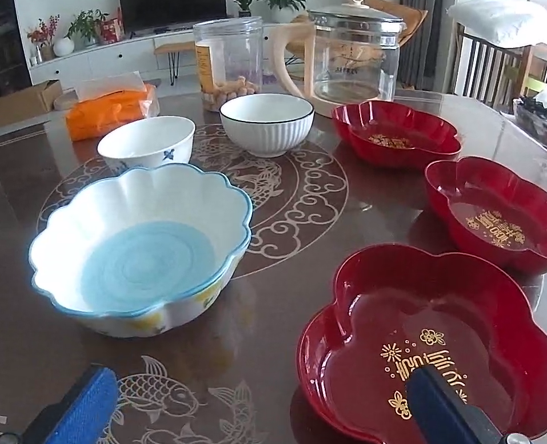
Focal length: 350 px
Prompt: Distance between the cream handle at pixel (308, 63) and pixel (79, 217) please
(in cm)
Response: Roughly 42.0 centimeters.

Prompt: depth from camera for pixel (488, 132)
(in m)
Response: I'd say 0.564 meters.

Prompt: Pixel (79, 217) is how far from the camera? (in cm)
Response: It's about 27.7 centimeters away.

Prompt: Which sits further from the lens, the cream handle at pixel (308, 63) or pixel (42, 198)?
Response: The cream handle at pixel (308, 63) is further.

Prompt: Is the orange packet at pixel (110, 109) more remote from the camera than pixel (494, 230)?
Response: yep

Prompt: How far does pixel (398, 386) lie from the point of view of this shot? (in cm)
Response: Roughly 19.2 centimeters from the viewpoint.

